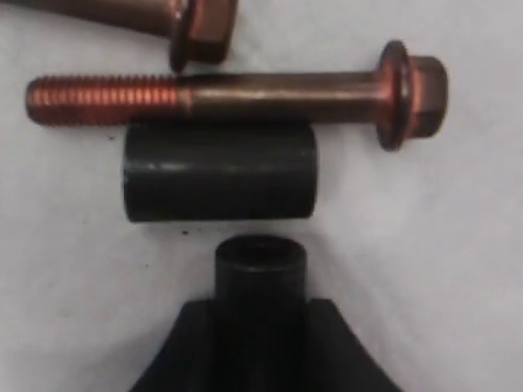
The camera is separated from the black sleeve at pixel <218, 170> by 10.2 centimeters.
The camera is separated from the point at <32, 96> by 10.4 centimeters.
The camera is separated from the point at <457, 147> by 12.4 centimeters.
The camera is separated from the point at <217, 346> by 10.9 centimeters.
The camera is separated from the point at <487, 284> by 13.3 centimeters.
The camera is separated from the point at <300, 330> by 10.8 centimeters.
